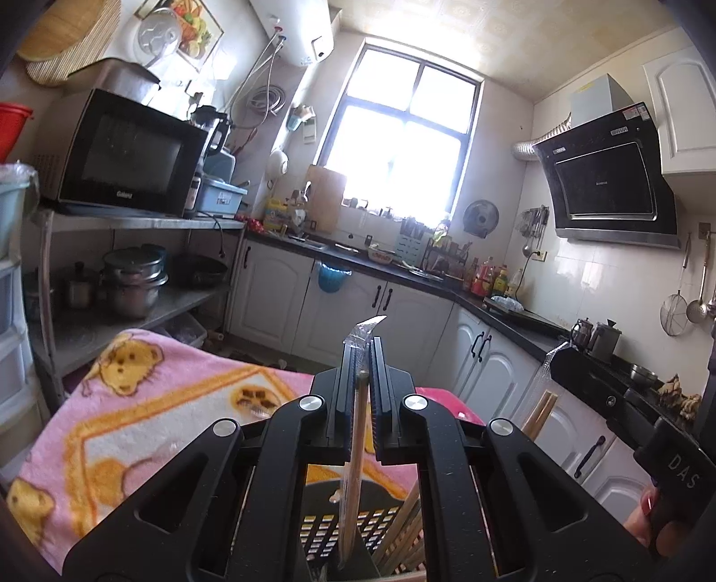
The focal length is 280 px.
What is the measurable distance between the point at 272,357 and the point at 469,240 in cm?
162.3

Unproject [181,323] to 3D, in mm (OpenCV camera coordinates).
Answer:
(-780, 170, 1046)

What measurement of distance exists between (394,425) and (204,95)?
1.61 m

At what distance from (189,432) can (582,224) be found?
1.74 metres

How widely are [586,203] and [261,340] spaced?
1996mm

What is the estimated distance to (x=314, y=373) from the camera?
5.195 feet

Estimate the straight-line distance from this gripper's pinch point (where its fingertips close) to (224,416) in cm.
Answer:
35.0

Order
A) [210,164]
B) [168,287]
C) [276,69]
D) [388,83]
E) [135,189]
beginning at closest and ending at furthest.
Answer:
1. [135,189]
2. [168,287]
3. [210,164]
4. [276,69]
5. [388,83]

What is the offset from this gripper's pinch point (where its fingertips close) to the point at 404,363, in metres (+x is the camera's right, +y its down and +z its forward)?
(0.283, 0.425, 1.443)

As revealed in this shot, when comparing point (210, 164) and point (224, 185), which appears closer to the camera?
point (224, 185)

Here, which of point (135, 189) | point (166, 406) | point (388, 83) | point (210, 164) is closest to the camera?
point (166, 406)

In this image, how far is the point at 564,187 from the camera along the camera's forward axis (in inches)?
45.77

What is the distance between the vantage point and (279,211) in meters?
1.82

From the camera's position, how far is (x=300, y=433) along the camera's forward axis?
0.07 meters

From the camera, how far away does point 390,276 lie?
148.6cm

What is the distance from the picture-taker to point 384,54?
1.86m

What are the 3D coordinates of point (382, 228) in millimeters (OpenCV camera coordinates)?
(186, -423, 1995)

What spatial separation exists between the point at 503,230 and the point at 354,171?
4.171 feet

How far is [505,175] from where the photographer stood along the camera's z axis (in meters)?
1.92

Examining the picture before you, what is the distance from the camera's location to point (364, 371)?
0.10 metres

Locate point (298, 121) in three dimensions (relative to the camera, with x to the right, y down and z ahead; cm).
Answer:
(-41.5, -116.0, 167.7)

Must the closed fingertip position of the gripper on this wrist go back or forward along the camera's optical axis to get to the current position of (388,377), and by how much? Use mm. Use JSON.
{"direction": "back", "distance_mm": 40}

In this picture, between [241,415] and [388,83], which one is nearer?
[241,415]

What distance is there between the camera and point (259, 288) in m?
1.49

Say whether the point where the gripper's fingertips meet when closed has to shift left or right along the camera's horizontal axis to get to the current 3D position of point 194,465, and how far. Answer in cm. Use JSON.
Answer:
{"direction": "left", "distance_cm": 4.0}

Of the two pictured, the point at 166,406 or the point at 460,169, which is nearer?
the point at 166,406

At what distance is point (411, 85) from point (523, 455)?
262.7 cm
